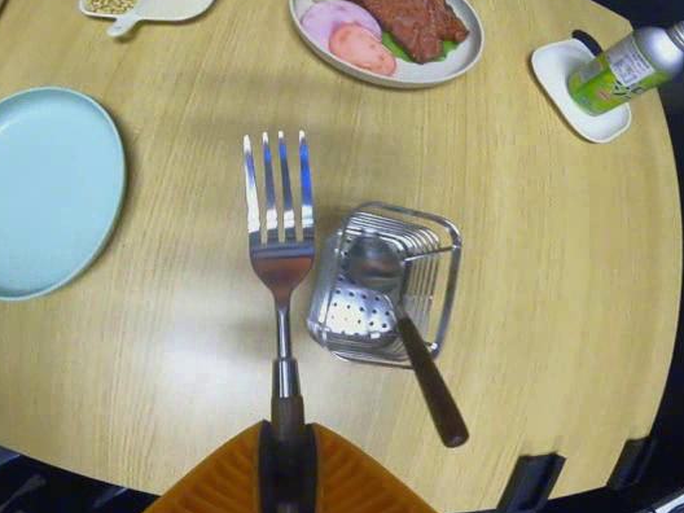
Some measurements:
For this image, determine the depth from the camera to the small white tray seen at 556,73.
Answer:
15.8 inches.
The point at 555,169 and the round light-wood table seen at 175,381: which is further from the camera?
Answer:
The point at 555,169.
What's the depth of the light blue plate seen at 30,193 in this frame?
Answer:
11.4 inches.
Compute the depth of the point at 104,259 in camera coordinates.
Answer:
11.9 inches.
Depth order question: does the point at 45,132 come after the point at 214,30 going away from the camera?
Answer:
Nope.
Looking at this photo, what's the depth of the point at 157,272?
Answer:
12.2 inches.
